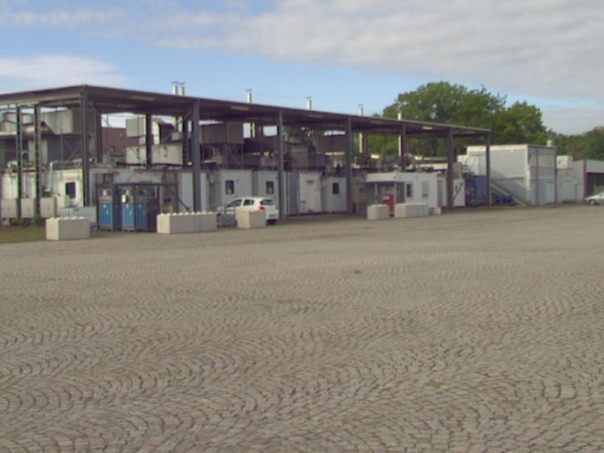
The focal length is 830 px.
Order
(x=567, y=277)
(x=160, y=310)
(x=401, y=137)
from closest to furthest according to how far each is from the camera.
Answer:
1. (x=160, y=310)
2. (x=567, y=277)
3. (x=401, y=137)

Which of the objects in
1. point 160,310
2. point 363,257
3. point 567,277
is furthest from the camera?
point 363,257

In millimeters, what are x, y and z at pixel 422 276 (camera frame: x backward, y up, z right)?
(-14872, -834, 2074)

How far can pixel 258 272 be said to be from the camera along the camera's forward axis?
16.5 m

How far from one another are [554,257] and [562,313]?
26.4 feet

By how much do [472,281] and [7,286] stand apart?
329 inches

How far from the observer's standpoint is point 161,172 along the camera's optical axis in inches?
1843

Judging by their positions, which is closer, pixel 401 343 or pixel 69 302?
pixel 401 343

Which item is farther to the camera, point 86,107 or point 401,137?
point 401,137

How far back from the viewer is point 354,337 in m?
9.47

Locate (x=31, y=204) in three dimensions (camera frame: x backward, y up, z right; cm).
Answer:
(-4118, 106, -1393)

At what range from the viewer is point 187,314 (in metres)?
11.4

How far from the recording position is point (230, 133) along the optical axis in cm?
5054

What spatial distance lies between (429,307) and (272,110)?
1589 inches

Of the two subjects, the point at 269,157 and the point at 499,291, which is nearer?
the point at 499,291

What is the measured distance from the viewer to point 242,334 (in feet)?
31.9

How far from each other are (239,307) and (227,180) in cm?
3897

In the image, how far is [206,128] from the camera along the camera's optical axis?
5114cm

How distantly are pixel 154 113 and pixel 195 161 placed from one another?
13.8 feet

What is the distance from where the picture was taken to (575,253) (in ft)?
64.3

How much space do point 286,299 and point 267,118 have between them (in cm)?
4049

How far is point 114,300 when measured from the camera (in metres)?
13.1

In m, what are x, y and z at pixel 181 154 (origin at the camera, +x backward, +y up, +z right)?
(-52.48, 4.49, -7.79)
